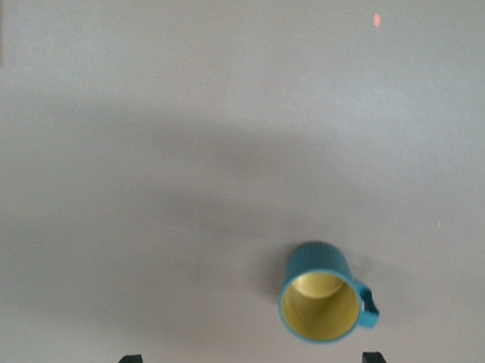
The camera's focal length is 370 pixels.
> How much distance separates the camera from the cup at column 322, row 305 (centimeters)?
43.7 centimeters
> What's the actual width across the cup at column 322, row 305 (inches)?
3.3 inches
